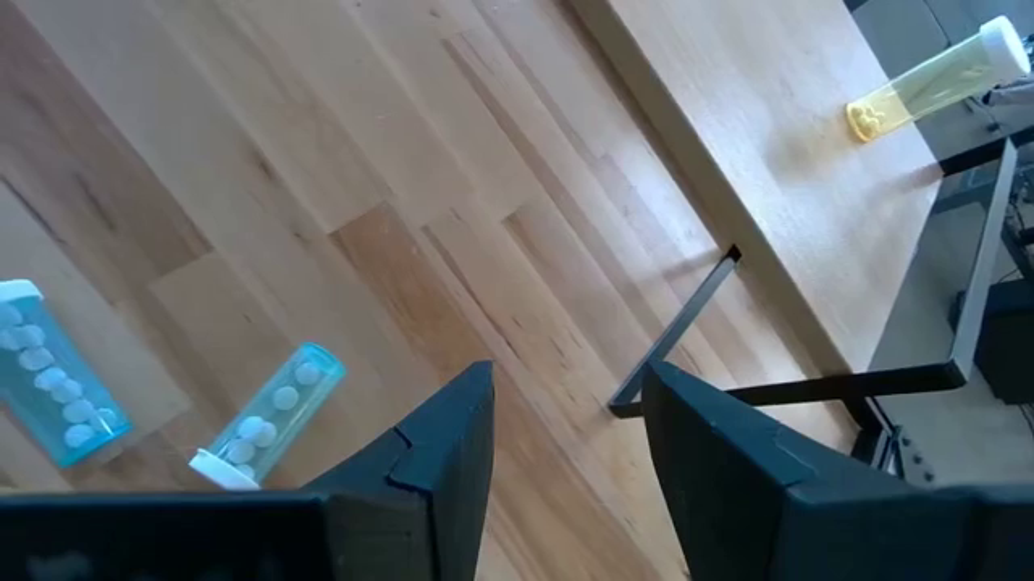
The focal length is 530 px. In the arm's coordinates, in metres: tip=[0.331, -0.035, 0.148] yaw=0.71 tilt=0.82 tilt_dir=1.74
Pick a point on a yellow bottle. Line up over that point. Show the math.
Yellow bottle: pixel (986, 62)
Going straight down, the gripper lands at: (382, 423)
Gap right in the picture ≈ 0.195 m
Gap up in the picture ≈ 0.147 m
Picture right, in the arm's axes = (cos(yaw), sin(yaw)) = (cos(0.71), sin(0.71)) = (0.758, 0.652)
Picture up, in the arm's axes = (-sin(yaw), cos(yaw)) = (-0.652, 0.758)
Move = gap right × picture right + gap up × picture up = 0.195 × (0.758, 0.652) + 0.147 × (-0.652, 0.758) = (0.052, 0.239) m
New position = tip + move = (0.331, -0.035) + (0.052, 0.239) = (0.383, 0.204) m
Distance to move = √(0.052² + 0.239²) = 0.245 m
Already lined up (within 0.02 m)? 0.245 ≥ 0.02, so no
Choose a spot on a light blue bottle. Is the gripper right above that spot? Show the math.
Light blue bottle: pixel (235, 462)
Going straight down, the gripper lands at: (382, 423)
Gap right in the picture ≈ -0.060 m
Gap up in the picture ≈ -0.017 m
Picture right, in the arm's axes = (cos(yaw), sin(yaw)) = (cos(0.71), sin(0.71)) = (0.758, 0.652)
Picture up, in the arm's axes = (-sin(yaw), cos(yaw)) = (-0.652, 0.758)
Move = gap right × picture right + gap up × picture up = -0.060 × (0.758, 0.652) + (-0.017) × (-0.652, 0.758) = (-0.034, -0.052) m
New position = tip + move = (0.331, -0.035) + (-0.034, -0.052) = (0.297, -0.087) m
Distance to move = √((-0.034)² + (-0.052)²) = 0.062 m
Lined up (within 0.02 m)? 0.062 ≥ 0.02, so no
